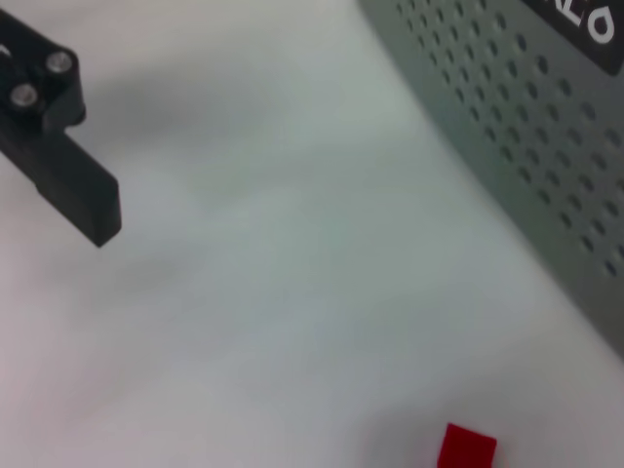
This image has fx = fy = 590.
> please estimate depth for the surface at 526,365
Roughly 203 millimeters.
> Need to know if the surface at 599,114 is further from the camera than the surface at 253,90.
No.
> Depth check: is the surface at 44,248 in front of the surface at 255,73 from the camera's point of view?
Yes.
> At what distance from the camera does the surface at 470,293 appear?
Roughly 217 millimeters.
